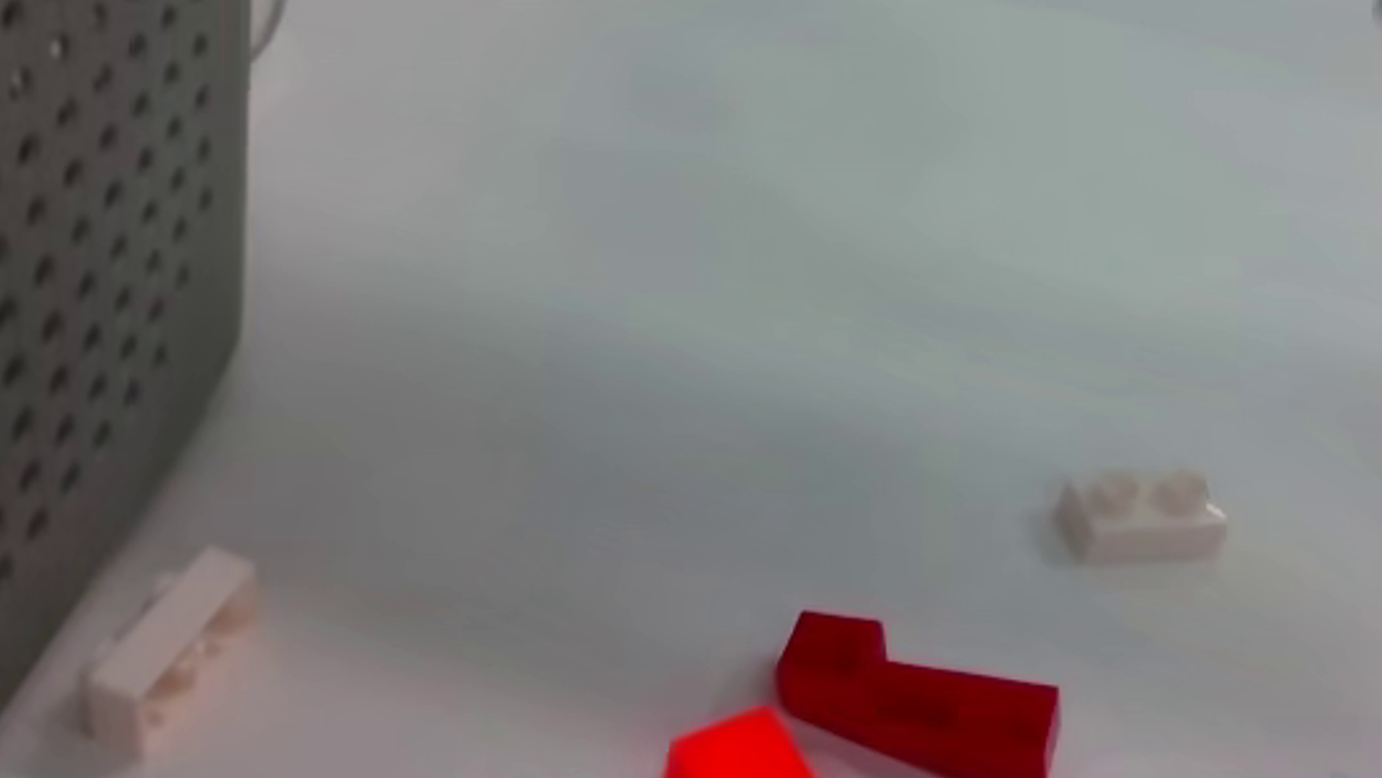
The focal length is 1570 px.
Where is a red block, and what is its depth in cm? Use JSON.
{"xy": [975, 730], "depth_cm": 27.5}
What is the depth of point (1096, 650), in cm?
30.9
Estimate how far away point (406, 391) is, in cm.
33.4
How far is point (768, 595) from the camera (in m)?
0.306
